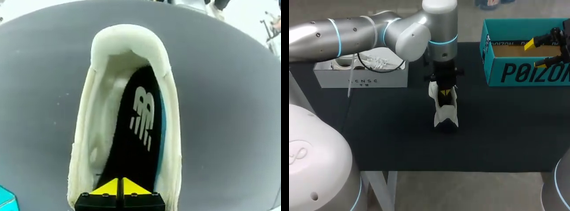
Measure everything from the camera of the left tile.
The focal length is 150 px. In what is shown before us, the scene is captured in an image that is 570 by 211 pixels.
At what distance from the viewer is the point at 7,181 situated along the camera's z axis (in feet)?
0.508

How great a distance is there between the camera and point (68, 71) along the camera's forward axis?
0.188 metres

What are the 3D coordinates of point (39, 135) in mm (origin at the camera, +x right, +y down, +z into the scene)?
(-149, 41, 173)

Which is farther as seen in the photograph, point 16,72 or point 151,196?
point 16,72

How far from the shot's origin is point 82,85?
0.186 m

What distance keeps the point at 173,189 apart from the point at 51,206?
0.201 meters

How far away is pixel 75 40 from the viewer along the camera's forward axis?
0.195 m

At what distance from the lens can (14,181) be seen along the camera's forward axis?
0.515 ft

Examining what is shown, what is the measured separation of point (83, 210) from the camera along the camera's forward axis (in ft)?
0.208

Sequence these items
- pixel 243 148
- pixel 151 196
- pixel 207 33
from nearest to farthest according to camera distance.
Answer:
pixel 151 196 → pixel 243 148 → pixel 207 33

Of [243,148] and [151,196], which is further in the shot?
[243,148]

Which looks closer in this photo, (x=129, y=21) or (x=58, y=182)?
(x=58, y=182)

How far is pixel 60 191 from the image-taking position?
16.3 cm

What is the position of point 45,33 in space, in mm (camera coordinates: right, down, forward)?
(-162, -139, 196)

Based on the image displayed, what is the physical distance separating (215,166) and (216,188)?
0.129 feet

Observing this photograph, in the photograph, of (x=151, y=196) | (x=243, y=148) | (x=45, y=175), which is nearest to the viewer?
(x=151, y=196)

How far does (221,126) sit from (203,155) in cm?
5.0

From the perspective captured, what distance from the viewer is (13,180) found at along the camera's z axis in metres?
0.157

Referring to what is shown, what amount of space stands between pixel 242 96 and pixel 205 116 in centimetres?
8.7

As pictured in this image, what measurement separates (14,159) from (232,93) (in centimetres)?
37.9

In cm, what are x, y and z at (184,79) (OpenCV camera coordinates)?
(6.2, -3.8, 19.5)

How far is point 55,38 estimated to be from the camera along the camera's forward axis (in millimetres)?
195

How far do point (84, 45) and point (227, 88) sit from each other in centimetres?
22.8
